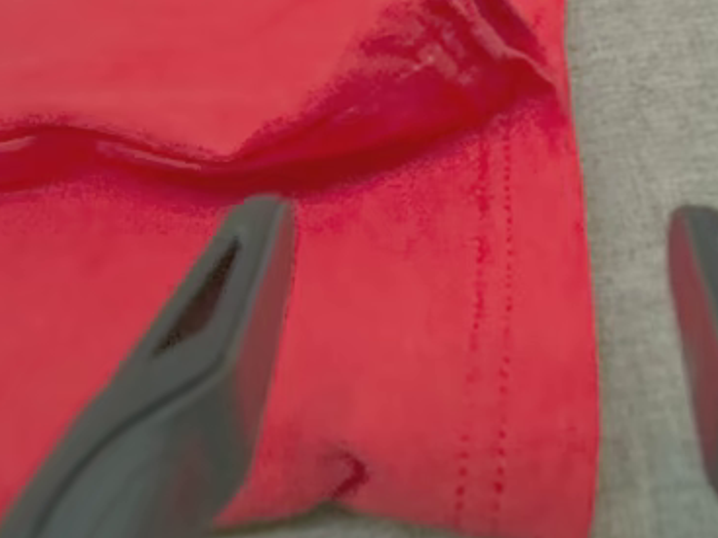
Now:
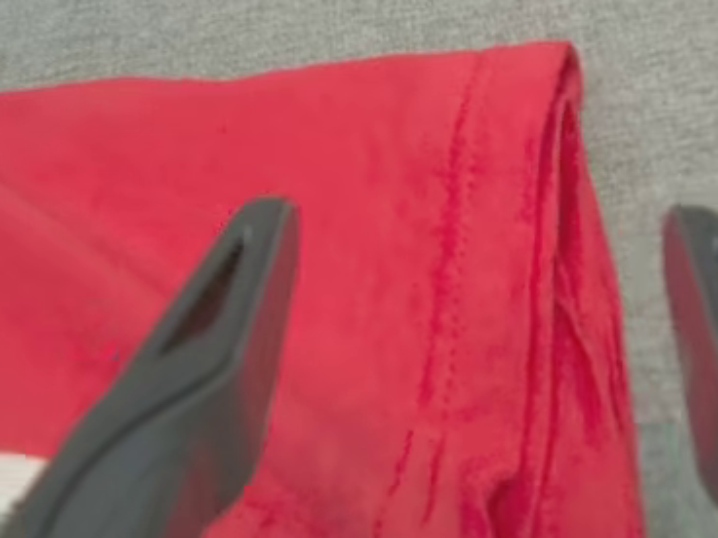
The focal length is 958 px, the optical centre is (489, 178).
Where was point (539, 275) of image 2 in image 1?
moved
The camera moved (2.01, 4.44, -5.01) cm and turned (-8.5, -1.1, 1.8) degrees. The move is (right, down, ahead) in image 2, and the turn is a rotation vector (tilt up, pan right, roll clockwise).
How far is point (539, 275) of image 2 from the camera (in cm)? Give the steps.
In image 1: it moved, so can't triangulate
Estimated depth ≈ 14.7 cm
